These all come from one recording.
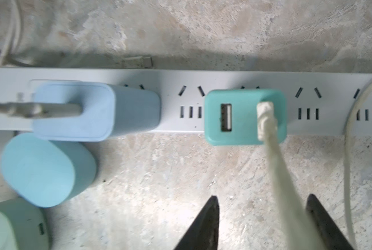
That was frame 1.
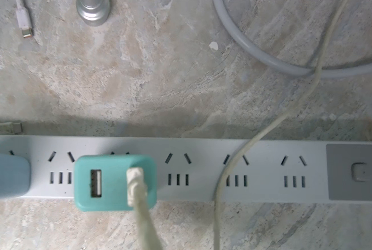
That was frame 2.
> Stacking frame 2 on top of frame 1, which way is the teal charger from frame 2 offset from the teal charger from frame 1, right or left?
left
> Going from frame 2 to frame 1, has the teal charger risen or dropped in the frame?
risen
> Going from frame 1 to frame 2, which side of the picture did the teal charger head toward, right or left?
left
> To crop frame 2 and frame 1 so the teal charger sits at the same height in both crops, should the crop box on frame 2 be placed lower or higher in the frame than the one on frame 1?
lower
